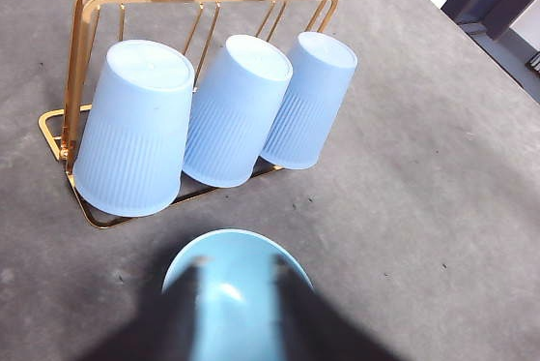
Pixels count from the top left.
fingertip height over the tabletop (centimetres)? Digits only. 22.9
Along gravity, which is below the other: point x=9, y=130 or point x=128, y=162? point x=9, y=130
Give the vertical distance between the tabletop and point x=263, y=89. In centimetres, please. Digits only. 14.7
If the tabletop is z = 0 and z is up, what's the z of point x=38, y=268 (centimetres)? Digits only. 0.0
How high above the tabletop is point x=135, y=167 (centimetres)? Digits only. 9.6
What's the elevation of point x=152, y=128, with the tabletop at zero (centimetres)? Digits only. 12.8
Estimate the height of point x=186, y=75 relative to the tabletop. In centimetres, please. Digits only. 15.3
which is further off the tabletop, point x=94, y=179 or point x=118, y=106 point x=118, y=106
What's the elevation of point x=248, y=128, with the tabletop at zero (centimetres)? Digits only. 11.5
